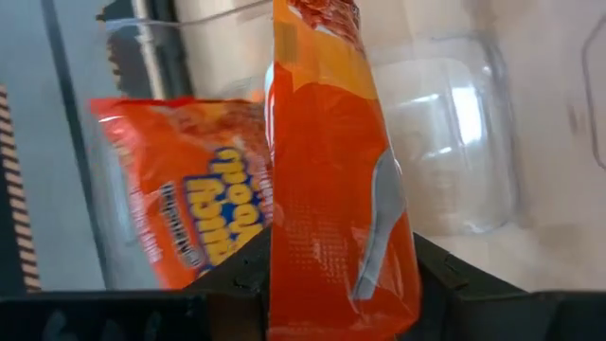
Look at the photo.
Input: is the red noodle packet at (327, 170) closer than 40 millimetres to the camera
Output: No.
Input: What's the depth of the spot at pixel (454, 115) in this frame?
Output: 8.6 inches.
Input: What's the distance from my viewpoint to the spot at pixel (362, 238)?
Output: 2.5 inches.
